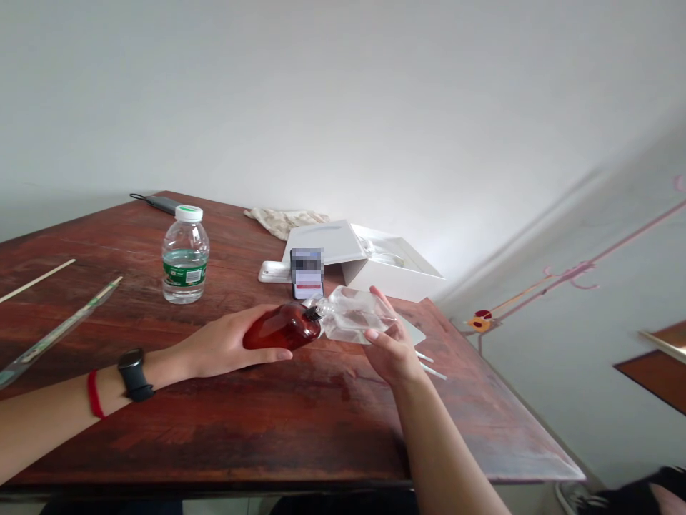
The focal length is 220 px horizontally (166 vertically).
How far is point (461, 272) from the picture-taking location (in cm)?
141.1

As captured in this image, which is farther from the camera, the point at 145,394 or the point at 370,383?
the point at 370,383

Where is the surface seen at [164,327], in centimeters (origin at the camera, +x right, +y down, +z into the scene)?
(-27.0, 14.1, 29.5)

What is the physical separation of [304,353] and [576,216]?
140.6cm

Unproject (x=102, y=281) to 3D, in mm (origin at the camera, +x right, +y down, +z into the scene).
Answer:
(-407, 55, 311)

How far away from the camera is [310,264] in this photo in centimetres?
48.5

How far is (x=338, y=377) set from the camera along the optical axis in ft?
1.146

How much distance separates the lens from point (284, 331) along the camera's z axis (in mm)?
264

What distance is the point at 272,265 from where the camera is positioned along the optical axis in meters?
0.466

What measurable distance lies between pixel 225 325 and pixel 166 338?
121 mm

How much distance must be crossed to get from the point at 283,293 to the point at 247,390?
23.7 cm

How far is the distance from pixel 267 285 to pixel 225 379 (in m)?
0.243

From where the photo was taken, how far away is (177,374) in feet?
0.686

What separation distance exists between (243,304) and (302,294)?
0.398ft

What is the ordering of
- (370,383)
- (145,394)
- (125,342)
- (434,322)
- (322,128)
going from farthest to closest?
(322,128) > (434,322) > (370,383) > (125,342) > (145,394)

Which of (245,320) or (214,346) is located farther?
(245,320)

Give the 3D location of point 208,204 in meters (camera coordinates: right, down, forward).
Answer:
(-0.520, -0.272, 0.777)

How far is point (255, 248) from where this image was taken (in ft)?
2.022

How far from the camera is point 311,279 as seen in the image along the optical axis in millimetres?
484

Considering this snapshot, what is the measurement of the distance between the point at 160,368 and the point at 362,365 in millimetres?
297

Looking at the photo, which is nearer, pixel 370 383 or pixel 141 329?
pixel 141 329

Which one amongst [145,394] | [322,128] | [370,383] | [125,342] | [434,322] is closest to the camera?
[145,394]

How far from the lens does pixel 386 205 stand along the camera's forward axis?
3.669 feet
